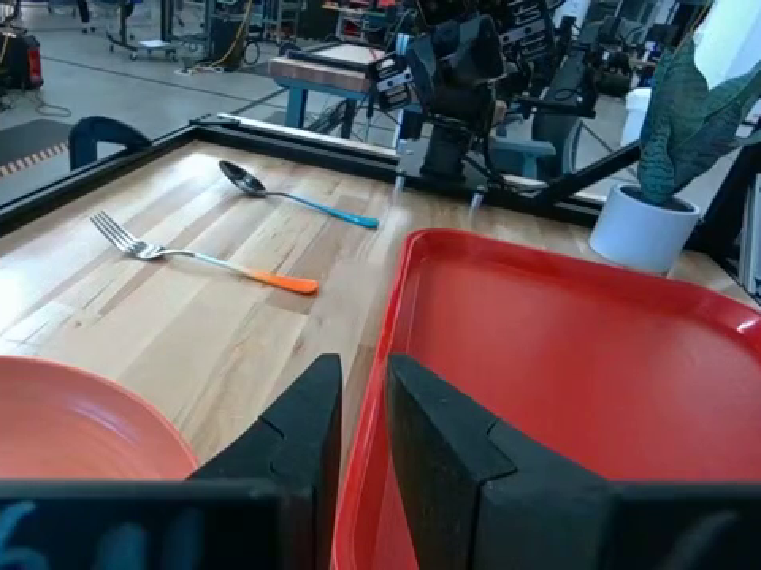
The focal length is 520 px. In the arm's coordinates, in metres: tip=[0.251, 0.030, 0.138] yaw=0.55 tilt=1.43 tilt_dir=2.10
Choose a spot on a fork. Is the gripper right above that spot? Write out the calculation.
Fork: pixel (148, 252)
Going straight down, the gripper lands: below the picture
Error right in the picture ≈ -0.148 m
Error up in the picture ≈ 0.329 m
Picture right, in the arm's axes = (cos(yaw), sin(yaw)) = (cos(0.55), sin(0.55)) = (0.853, 0.523)
Picture up, in the arm's axes = (-sin(yaw), cos(yaw)) = (-0.523, 0.853)
Move = error right * picture right + error up * picture up = -0.148 * (0.853, 0.523) + 0.329 * (-0.523, 0.853) = (-0.298, 0.203) m
Target = tip + move = (0.251, 0.030) + (-0.298, 0.203) = (-0.047, 0.233) m
Distance to move = sqrt((-0.298)^2 + 0.203^2) = 0.361 m
Lined up (within 0.02 m)? 0.361 >= 0.02, so no
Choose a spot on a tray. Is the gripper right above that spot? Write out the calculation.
Tray: pixel (638, 371)
Going straight down, the gripper lands: below the picture
Error right in the picture ≈ 0.264 m
Error up in the picture ≈ 0.241 m
Picture right, in the arm's axes = (cos(yaw), sin(yaw)) = (cos(0.55), sin(0.55)) = (0.853, 0.523)
Picture up, in the arm's axes = (-sin(yaw), cos(yaw)) = (-0.523, 0.853)
Move = error right * picture right + error up * picture up = 0.264 * (0.853, 0.523) + 0.241 * (-0.523, 0.853) = (0.099, 0.344) m
Target = tip + move = (0.251, 0.030) + (0.099, 0.344) = (0.350, 0.374) m
Distance to move = sqrt(0.099^2 + 0.344^2) = 0.358 m
Lined up (within 0.02 m)? 0.358 >= 0.02, so no
